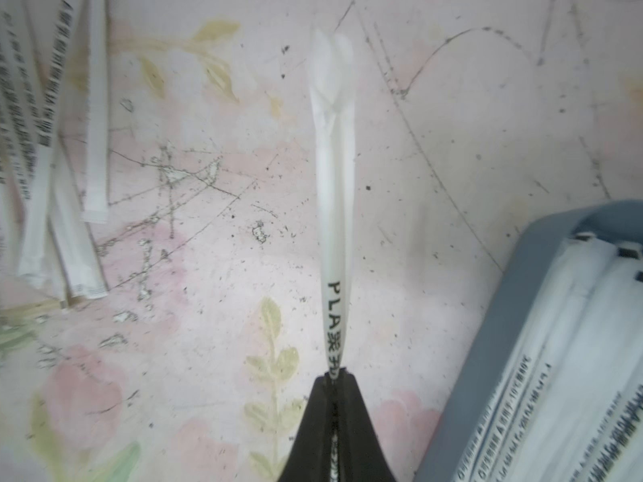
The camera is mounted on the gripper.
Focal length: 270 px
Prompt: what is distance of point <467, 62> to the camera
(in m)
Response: Somewhere near 0.14 meters.

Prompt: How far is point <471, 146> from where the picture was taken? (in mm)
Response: Somewhere near 147 millimeters.

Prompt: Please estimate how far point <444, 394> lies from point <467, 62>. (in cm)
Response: Close to 18 centimeters.

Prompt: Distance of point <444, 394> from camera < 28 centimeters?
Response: Yep

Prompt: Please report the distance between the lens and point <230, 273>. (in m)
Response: Roughly 0.17 meters.

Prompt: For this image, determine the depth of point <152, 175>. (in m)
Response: The camera is 0.17 meters from point <152, 175>.

